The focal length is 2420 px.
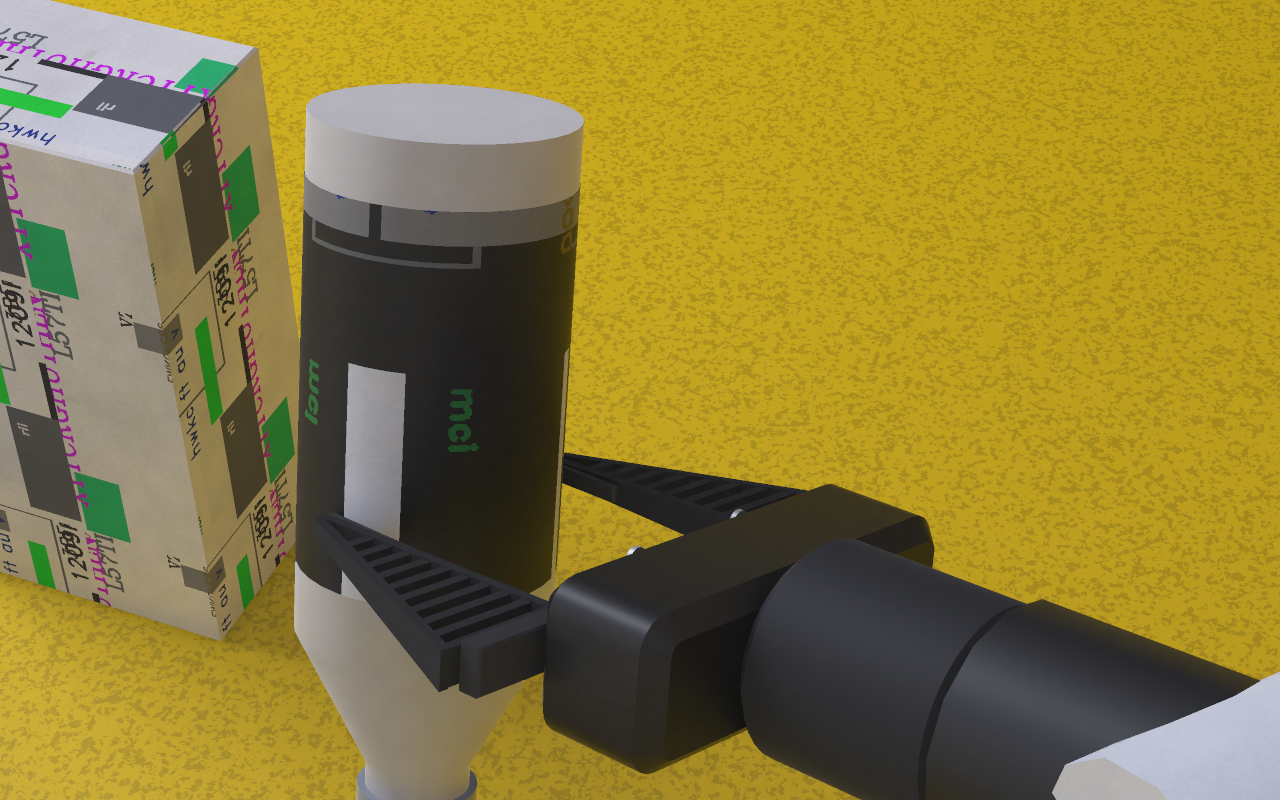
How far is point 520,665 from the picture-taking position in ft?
1.616

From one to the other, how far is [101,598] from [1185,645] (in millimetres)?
325

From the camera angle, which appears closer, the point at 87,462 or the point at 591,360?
the point at 87,462

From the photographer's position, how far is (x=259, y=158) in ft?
2.202

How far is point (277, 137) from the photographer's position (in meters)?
0.924

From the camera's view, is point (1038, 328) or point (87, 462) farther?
point (1038, 328)

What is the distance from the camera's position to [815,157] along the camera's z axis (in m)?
0.908

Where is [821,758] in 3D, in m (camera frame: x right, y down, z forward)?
(0.036, 0.071, 0.481)

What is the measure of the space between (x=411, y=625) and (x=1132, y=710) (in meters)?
0.148

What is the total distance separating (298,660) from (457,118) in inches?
9.09

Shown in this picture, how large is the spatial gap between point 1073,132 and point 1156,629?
0.851 feet

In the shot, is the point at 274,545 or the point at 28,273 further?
the point at 274,545

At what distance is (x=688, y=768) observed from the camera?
684 mm

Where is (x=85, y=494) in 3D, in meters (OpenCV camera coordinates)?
(-0.161, 0.027, 0.704)

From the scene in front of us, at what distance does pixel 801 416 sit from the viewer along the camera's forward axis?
797 millimetres

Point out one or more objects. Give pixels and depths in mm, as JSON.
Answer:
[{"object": "bottle", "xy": [430, 385], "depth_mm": 538}]

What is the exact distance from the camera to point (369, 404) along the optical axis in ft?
1.777

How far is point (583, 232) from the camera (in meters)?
0.875
